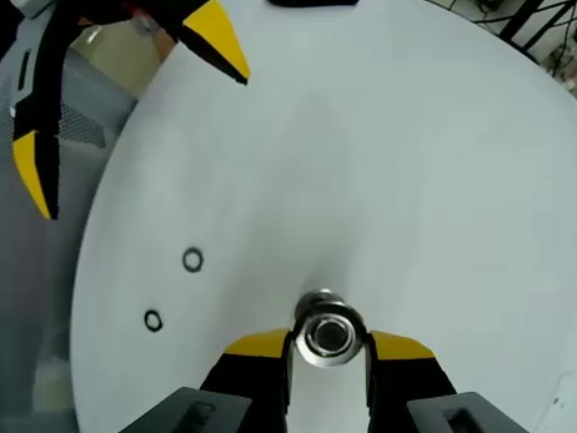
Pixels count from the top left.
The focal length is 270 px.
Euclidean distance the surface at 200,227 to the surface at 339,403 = 178 mm
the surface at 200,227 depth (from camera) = 199 mm
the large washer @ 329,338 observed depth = 123 mm
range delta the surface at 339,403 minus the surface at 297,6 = -69 mm
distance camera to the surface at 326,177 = 201 mm
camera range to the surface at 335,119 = 209 mm
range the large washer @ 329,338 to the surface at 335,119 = 169 mm
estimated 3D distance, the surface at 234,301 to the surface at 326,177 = 117 mm
